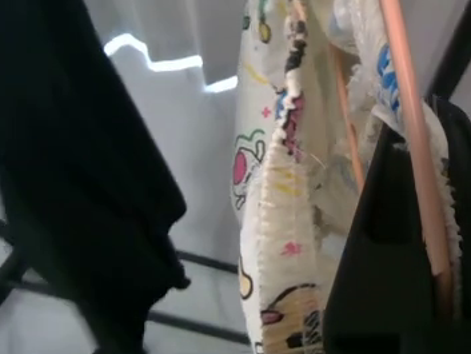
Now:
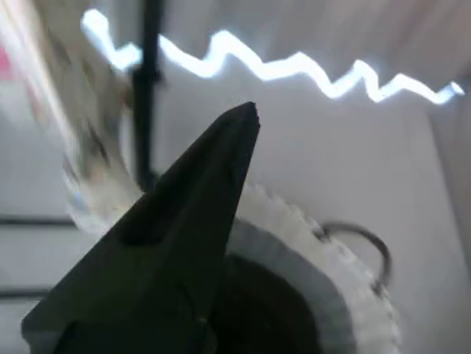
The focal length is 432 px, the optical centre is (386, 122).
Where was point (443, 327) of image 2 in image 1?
out of view
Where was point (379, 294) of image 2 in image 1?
out of view
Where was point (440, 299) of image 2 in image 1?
out of view
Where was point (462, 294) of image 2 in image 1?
out of view
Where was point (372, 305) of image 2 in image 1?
out of view
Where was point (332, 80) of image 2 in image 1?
out of view
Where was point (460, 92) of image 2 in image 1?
out of view
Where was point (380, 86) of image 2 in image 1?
out of view
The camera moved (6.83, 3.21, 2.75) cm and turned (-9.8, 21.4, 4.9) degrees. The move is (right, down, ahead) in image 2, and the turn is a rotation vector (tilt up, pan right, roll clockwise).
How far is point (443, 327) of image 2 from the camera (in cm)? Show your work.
Same point in image 1: out of view, so can't triangulate
Depth ≈ 119.7 cm
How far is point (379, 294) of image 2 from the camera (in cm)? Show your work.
Same point in image 1: out of view, so can't triangulate
Depth ≈ 69.8 cm
